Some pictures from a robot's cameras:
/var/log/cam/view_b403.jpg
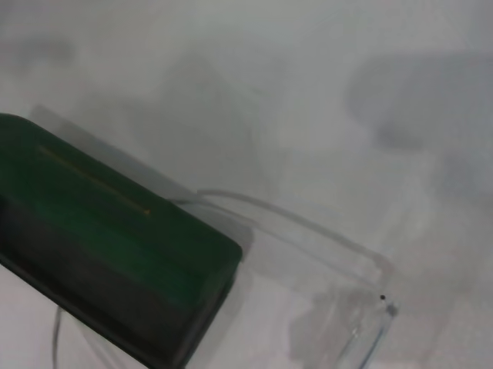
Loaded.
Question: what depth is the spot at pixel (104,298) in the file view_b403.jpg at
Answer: About 272 millimetres from the camera.

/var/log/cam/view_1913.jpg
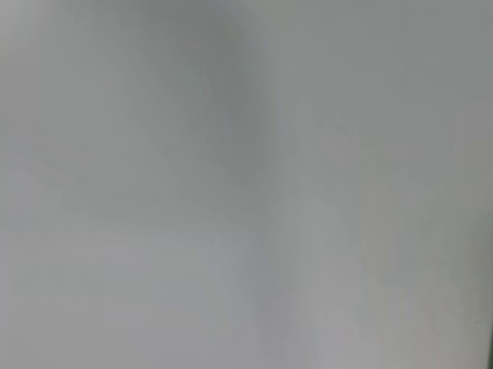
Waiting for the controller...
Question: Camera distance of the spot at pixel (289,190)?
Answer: 248 millimetres.

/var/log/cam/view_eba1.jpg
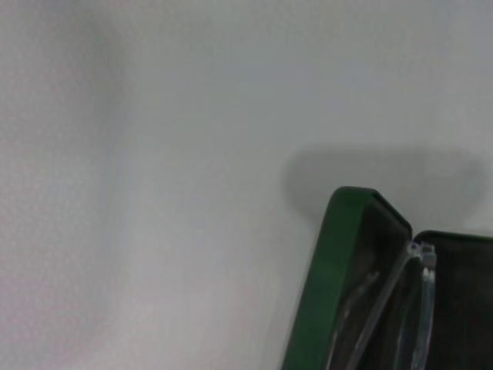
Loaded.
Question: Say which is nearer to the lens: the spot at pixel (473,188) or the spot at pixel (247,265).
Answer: The spot at pixel (247,265) is closer.

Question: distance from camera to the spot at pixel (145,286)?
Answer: It's 206 millimetres away.

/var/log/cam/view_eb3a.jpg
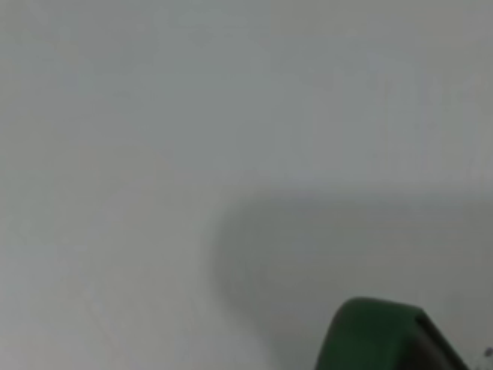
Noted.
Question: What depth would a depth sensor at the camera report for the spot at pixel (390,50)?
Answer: It's about 254 millimetres away.

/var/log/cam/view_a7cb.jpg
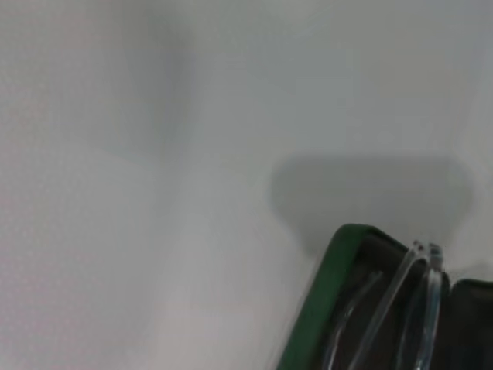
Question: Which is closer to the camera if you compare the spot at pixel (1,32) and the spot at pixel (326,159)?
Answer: The spot at pixel (1,32).

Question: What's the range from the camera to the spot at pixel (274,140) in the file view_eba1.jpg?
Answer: The spot at pixel (274,140) in the file view_eba1.jpg sits about 228 millimetres away.

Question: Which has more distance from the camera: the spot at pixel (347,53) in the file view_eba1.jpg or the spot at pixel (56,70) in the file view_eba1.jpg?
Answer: The spot at pixel (347,53) in the file view_eba1.jpg is farther.

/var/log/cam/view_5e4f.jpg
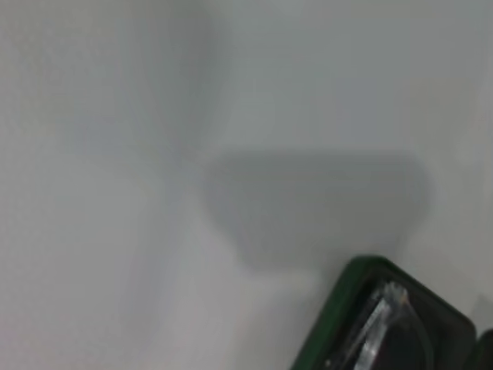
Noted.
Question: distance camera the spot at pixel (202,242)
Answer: Roughly 218 millimetres.

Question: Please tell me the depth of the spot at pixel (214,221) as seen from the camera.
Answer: 221 millimetres, roughly.

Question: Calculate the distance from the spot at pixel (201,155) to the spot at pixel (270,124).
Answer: They're about 33 millimetres apart.

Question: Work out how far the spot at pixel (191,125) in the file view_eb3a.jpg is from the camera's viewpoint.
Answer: The spot at pixel (191,125) in the file view_eb3a.jpg sits about 231 millimetres away.

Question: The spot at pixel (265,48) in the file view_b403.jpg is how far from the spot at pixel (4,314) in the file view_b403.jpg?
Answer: The distance is about 220 millimetres.

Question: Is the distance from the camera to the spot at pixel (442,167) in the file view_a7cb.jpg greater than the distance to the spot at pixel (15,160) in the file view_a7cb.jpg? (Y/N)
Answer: Y

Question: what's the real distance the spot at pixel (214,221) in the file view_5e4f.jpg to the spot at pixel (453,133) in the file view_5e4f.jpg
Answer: I get 126 millimetres.

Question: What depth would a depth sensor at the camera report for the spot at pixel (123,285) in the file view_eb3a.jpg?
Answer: Roughly 217 millimetres.

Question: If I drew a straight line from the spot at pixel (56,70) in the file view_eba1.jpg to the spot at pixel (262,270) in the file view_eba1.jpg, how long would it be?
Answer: Looks like 129 millimetres.

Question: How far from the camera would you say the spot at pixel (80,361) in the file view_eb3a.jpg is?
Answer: 210 millimetres.

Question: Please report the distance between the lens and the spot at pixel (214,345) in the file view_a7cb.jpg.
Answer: 203 millimetres or so.

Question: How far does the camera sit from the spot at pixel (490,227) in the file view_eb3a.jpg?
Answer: Roughly 254 millimetres.

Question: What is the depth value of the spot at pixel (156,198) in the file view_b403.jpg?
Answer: Around 272 millimetres.

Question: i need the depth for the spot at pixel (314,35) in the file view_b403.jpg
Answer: About 283 millimetres from the camera.

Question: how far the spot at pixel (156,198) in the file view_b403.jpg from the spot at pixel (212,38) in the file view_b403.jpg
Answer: approx 106 millimetres

